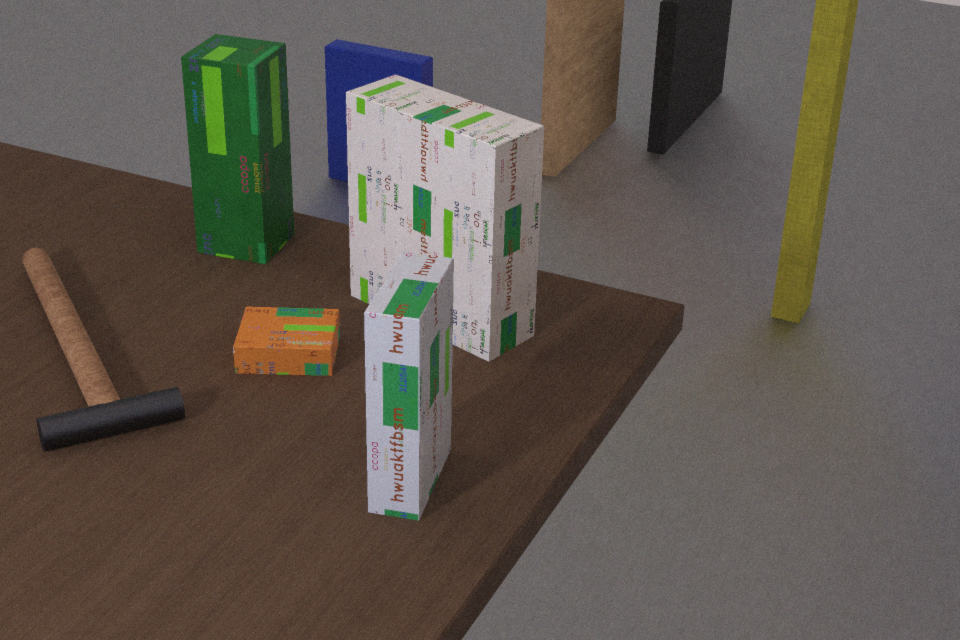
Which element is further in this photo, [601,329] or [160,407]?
[601,329]

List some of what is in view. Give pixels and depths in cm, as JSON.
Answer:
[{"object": "box", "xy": [287, 341], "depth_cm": 120.5}]

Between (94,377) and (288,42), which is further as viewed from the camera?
(288,42)

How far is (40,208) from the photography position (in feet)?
4.858

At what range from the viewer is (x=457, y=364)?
123.2 centimetres

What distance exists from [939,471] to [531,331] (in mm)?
1627

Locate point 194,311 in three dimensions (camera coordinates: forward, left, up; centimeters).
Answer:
(130.1, 26.0, 0.8)

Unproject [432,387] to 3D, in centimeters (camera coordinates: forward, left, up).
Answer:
(102.4, 3.4, -4.8)

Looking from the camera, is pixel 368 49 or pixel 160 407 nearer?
pixel 160 407

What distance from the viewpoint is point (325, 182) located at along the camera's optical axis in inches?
146.21

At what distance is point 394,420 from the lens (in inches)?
39.44

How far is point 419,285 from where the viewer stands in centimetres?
99.8

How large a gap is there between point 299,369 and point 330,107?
250.4 centimetres

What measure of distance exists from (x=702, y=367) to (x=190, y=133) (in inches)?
70.78

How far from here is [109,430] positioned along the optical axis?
1.112m

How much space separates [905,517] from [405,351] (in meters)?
1.785

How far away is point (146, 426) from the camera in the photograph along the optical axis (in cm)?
112.8

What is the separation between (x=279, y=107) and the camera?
1352mm
